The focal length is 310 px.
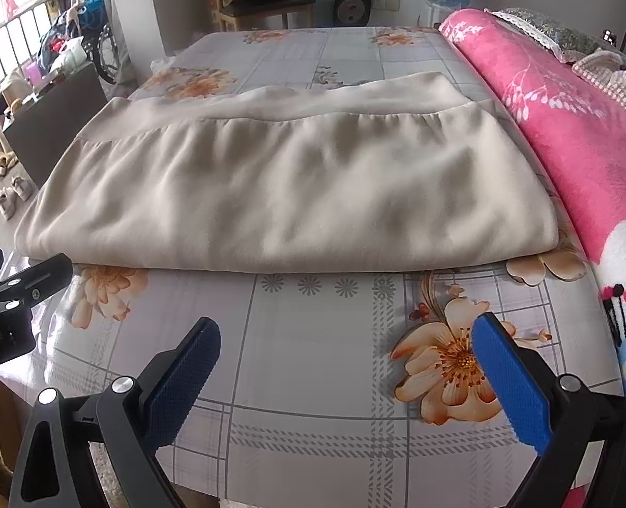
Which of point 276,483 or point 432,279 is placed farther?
point 432,279

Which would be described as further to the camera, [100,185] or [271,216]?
[100,185]

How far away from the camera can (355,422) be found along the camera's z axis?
0.512ft

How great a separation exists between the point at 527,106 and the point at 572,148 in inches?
4.29

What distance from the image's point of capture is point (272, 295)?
20.8cm

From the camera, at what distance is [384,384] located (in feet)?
0.550

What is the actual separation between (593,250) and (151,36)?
6.605 feet

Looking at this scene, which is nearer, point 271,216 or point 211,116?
point 271,216

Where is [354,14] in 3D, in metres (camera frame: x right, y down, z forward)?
(0.203, -1.350, 1.380)

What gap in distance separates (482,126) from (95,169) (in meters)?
0.406

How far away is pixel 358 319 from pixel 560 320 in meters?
0.137

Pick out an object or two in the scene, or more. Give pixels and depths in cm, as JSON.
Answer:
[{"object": "pink floral blanket", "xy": [601, 162], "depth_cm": 21.2}]

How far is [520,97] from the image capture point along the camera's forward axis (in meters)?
0.322

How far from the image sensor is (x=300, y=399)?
0.167 m

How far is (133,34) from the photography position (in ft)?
4.144

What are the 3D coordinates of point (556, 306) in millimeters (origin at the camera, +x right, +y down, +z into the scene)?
(161, 38, 160)

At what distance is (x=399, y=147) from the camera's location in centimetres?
24.6

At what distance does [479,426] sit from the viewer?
142mm
